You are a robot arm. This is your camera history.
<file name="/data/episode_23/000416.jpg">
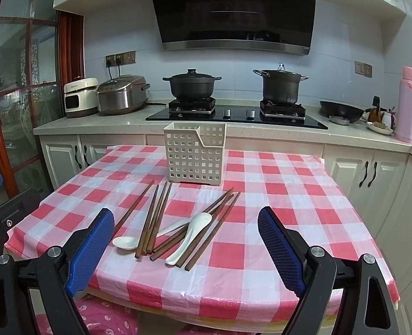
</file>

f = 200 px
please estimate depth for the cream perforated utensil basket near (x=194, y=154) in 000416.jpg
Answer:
~48.4 centimeters
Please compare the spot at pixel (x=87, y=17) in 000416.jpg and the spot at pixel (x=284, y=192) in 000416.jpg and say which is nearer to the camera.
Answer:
the spot at pixel (x=284, y=192) in 000416.jpg
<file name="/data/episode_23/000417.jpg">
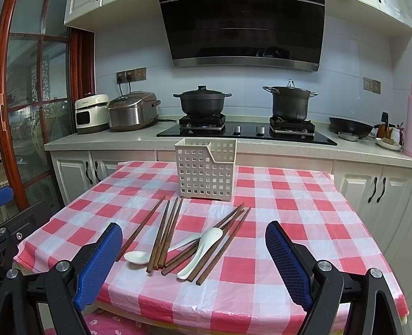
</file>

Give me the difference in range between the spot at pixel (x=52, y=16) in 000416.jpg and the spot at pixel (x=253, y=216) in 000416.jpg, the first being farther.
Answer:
~44.2 centimeters
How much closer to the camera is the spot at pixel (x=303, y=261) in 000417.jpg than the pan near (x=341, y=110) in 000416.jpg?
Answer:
84.9 centimeters
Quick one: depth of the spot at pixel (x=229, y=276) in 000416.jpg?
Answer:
~26.8 centimeters
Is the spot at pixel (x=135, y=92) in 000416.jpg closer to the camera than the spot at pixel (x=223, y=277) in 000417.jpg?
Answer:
no
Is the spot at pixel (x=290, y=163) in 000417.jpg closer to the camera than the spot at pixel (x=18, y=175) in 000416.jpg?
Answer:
yes
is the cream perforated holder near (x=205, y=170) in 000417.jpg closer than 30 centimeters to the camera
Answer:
no
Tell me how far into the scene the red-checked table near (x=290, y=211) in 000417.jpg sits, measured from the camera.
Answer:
~45.0 centimeters
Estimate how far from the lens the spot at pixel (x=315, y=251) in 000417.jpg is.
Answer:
~31.5 centimeters
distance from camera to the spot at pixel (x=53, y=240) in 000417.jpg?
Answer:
~33.0 centimeters
